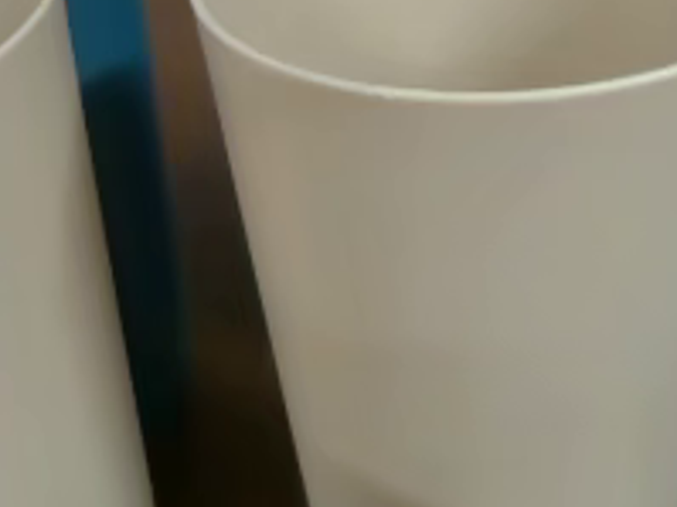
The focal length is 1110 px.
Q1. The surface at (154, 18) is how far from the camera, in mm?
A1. About 527 mm from the camera.

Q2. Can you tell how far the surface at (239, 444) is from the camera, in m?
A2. Estimated at 0.312 m.

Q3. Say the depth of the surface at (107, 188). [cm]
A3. About 25.9 cm.

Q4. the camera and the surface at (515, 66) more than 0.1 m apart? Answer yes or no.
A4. yes

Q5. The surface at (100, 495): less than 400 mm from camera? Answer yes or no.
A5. yes

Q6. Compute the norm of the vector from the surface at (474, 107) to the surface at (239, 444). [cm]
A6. I get 19.9 cm.

